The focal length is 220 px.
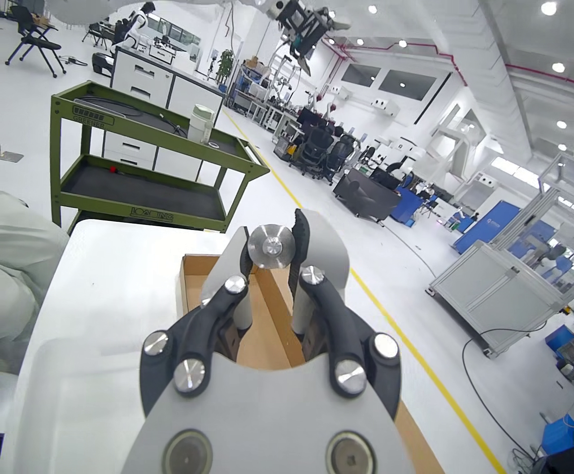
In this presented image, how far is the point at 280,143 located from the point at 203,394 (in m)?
4.825

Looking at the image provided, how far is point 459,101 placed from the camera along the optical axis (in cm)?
517.4

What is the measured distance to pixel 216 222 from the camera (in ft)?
3.289

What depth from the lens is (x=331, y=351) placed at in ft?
0.214

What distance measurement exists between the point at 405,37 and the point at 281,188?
16.131ft

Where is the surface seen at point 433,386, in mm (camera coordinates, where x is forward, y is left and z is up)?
(1408, -1060, -1105)

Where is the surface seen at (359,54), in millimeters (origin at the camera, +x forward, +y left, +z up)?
(6658, -2505, 5621)

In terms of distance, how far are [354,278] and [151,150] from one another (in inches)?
81.74

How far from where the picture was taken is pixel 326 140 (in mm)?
3984

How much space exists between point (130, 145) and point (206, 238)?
4.643 ft

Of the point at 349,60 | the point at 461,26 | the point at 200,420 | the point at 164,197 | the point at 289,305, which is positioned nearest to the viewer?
the point at 200,420

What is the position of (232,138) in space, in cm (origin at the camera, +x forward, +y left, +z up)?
(107.6, 25.2, 44.8)

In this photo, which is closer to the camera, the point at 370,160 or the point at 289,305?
the point at 289,305

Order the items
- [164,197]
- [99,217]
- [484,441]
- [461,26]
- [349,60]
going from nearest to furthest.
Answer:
1. [99,217]
2. [164,197]
3. [484,441]
4. [461,26]
5. [349,60]

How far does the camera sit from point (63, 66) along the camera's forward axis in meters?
2.836

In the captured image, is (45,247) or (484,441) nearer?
(45,247)

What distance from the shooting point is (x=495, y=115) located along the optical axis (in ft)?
15.718

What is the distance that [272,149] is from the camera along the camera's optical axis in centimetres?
475.0

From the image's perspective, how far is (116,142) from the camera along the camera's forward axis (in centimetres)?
150.0

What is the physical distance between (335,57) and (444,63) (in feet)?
11.667

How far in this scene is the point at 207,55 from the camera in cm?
534.2

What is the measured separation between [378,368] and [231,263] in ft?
0.230

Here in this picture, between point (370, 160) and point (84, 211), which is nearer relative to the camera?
point (84, 211)
